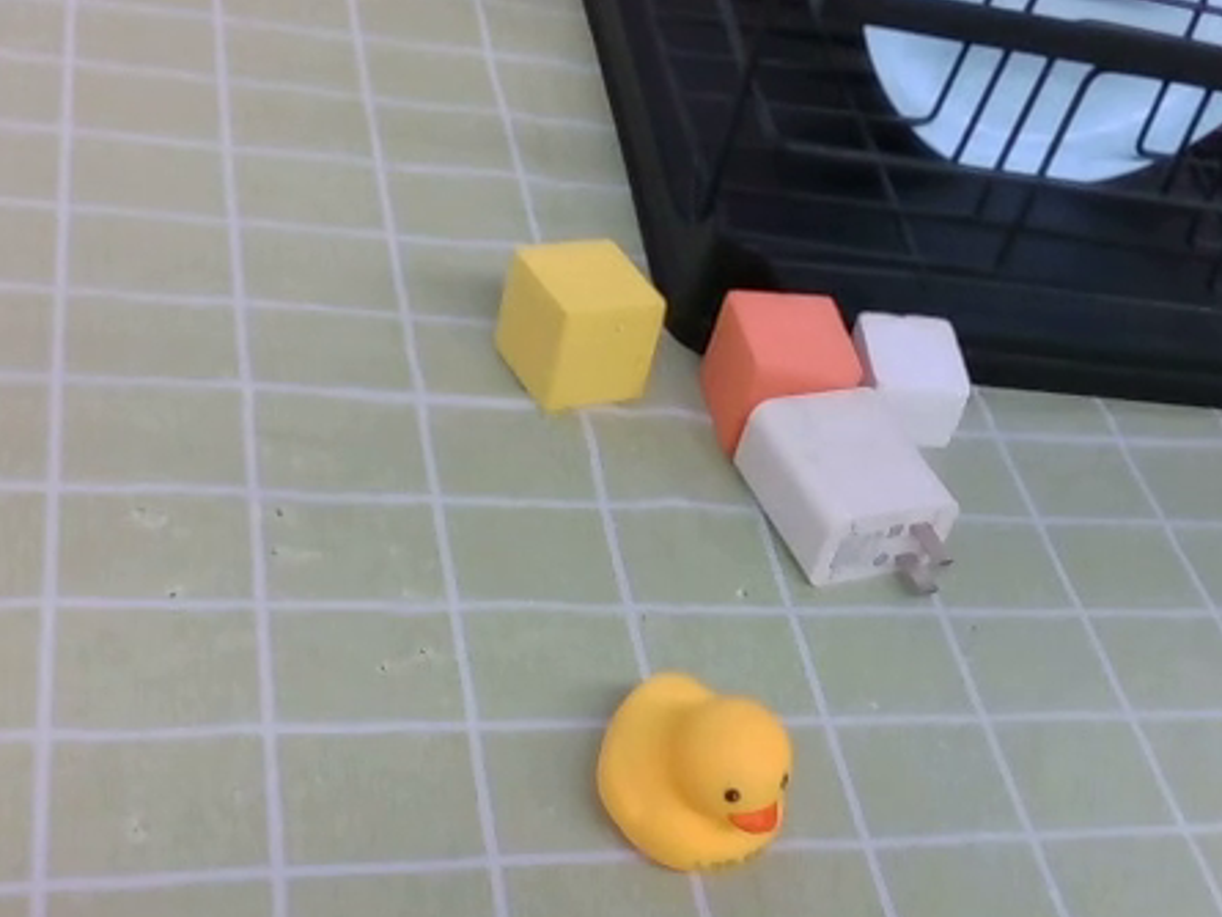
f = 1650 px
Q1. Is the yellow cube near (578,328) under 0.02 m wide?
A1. nope

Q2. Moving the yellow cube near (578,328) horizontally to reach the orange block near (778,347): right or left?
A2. right

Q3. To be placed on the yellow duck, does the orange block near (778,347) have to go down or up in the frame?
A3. down

